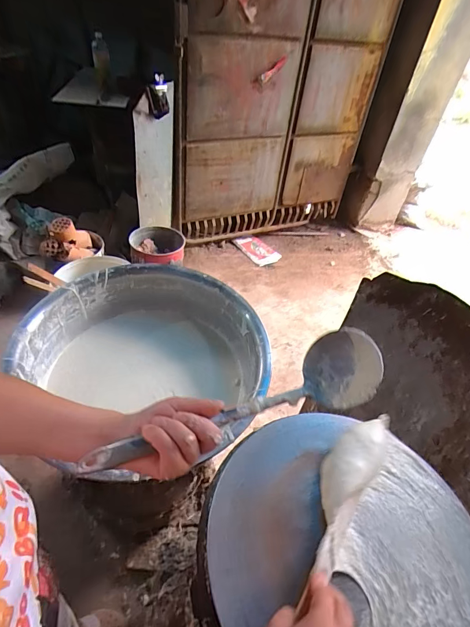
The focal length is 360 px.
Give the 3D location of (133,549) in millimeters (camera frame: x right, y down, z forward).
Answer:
(-323, 752, 1152)

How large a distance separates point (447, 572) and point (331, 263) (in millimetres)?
2247

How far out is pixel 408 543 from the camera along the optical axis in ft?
1.56

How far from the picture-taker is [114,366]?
95.7 cm

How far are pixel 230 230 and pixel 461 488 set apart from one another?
209.0 cm

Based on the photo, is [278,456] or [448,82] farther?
[448,82]

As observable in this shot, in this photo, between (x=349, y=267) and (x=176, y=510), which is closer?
(x=176, y=510)

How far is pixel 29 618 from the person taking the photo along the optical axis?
262 mm

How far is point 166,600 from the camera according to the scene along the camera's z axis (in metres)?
0.84

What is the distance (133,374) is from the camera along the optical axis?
962 mm

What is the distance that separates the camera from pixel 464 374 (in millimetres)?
728

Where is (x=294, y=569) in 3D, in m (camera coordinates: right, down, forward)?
(0.072, 0.311, 0.437)

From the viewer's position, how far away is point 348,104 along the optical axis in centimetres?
213.7

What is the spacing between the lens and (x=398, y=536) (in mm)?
480

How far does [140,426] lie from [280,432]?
0.29 metres

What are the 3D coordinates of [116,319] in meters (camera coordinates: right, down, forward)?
(-0.329, 0.015, 0.998)

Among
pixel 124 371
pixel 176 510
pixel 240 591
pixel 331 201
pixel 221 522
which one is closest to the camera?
pixel 240 591

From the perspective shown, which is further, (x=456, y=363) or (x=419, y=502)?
(x=456, y=363)

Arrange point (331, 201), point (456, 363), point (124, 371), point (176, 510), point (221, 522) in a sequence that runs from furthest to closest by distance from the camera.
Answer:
point (331, 201) > point (176, 510) > point (124, 371) > point (456, 363) > point (221, 522)

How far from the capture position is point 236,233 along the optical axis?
102.81 inches

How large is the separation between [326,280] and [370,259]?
467mm

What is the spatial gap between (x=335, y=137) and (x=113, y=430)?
2433 mm

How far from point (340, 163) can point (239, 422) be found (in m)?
2.29
